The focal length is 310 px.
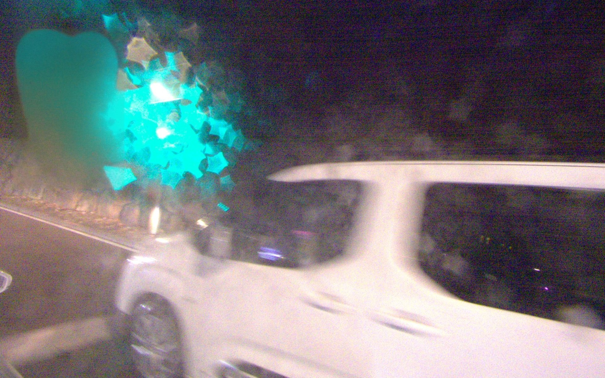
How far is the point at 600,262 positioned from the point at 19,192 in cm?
1720

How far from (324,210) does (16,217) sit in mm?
11266

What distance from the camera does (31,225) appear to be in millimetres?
8126

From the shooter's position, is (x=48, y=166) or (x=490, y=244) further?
(x=48, y=166)

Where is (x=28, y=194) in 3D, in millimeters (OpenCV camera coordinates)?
(-10914, -118, 12342)

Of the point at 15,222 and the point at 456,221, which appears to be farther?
the point at 15,222

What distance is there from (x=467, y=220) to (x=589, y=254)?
1.39 feet

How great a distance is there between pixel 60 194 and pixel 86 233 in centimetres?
494

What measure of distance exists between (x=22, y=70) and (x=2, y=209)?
69.8ft

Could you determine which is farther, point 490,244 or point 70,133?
point 70,133

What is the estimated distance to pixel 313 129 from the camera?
11096mm

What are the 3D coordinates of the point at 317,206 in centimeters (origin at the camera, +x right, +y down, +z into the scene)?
(8, 5, 174)

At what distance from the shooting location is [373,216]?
1.57 metres

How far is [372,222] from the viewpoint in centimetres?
155

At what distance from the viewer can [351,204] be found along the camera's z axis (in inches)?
68.1

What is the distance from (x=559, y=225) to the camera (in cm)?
125

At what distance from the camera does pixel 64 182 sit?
11.4 m

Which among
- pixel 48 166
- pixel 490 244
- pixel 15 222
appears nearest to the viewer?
pixel 490 244

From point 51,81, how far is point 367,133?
70.2 feet

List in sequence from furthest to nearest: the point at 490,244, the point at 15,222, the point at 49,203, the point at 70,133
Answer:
the point at 70,133, the point at 49,203, the point at 15,222, the point at 490,244

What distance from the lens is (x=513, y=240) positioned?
1277mm

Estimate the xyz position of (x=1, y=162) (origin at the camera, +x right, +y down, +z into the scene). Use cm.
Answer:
(-1385, -156, 1423)

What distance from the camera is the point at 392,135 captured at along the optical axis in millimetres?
9282
